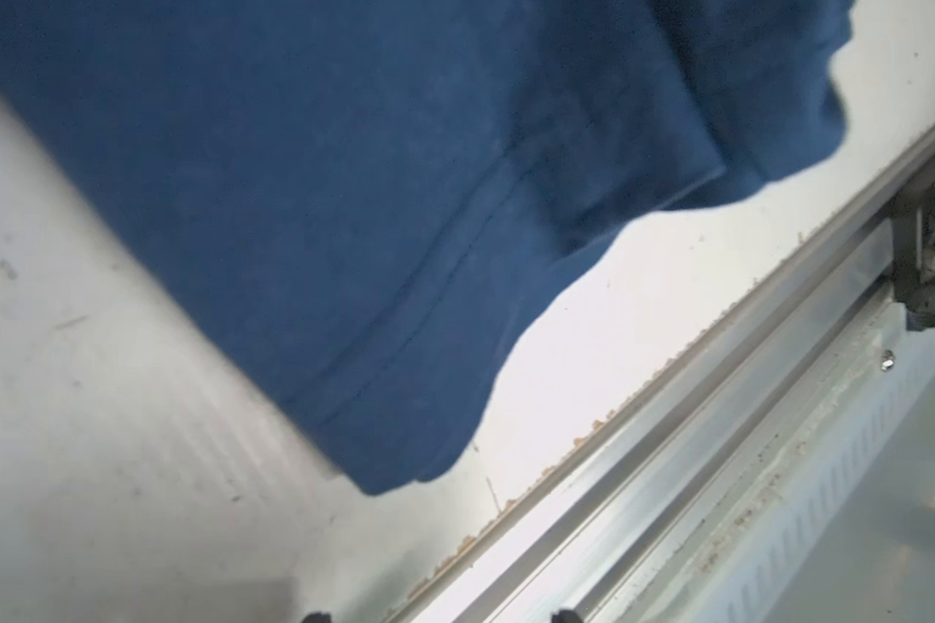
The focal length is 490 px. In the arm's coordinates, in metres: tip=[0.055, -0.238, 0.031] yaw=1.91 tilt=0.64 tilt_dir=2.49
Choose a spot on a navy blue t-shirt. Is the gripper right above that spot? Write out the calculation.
Navy blue t-shirt: pixel (367, 94)
Where the gripper would land: (372, 577)
Offset right in the image ≈ -0.008 m
Offset up in the image ≈ 0.088 m
Image right, in the arm's axes = (cos(yaw), sin(yaw)) = (cos(1.91), sin(1.91)) = (-0.333, 0.943)
Image up, in the arm's axes = (-sin(yaw), cos(yaw)) = (-0.943, -0.333)
Move = offset right · image right + offset up · image up = -0.008 · (-0.333, 0.943) + 0.088 · (-0.943, -0.333) = (-0.080, -0.037) m
New position = tip + move = (0.055, -0.238) + (-0.080, -0.037) = (-0.025, -0.275) m
Length of the move = √((-0.080)² + (-0.037)²) = 0.088 m
Lined up (within 0.02 m)? 0.088 ≥ 0.02, so no
